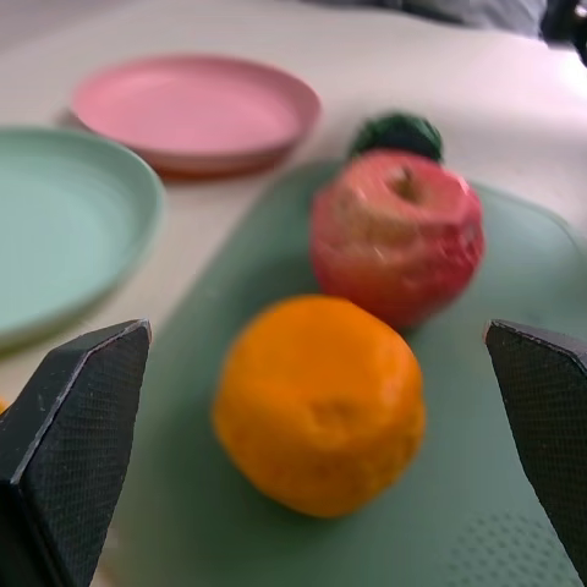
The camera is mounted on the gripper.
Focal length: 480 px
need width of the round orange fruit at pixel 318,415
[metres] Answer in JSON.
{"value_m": 0.066}

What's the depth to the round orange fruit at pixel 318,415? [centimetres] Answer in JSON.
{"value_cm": 13.6}

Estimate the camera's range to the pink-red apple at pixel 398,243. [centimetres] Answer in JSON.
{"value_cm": 18.9}

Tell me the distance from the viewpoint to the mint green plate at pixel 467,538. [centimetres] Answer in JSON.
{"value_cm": 16.4}

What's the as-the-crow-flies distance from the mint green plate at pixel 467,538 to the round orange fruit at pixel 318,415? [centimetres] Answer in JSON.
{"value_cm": 7.9}

